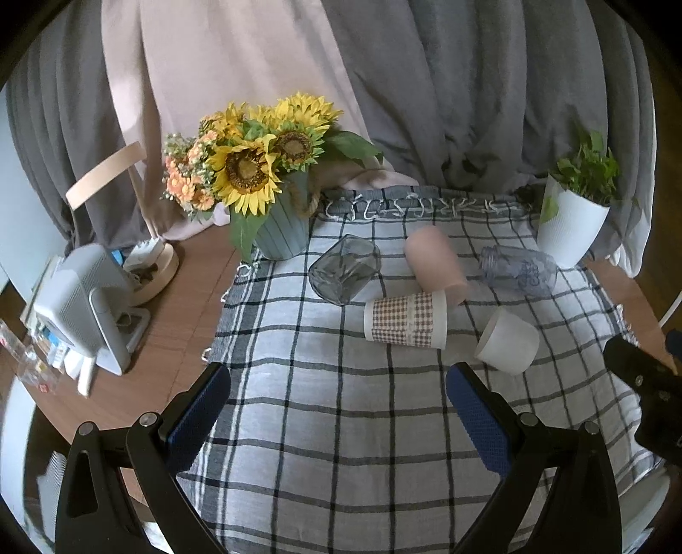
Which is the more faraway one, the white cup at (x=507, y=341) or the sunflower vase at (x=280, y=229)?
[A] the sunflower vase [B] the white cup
A
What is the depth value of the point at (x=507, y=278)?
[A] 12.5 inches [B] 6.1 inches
A
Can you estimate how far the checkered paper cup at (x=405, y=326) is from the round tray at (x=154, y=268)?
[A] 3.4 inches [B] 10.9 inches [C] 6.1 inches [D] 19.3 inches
D
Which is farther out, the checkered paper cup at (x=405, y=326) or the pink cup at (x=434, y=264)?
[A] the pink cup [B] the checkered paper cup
A
